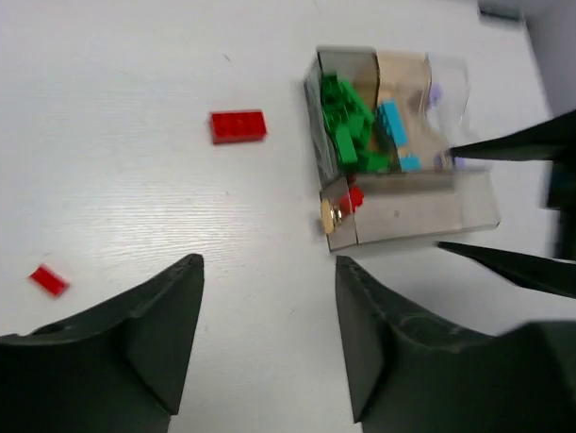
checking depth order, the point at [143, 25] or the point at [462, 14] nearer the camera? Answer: the point at [143, 25]
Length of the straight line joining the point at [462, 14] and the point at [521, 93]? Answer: around 172 millimeters
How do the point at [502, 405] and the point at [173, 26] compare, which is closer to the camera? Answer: the point at [502, 405]
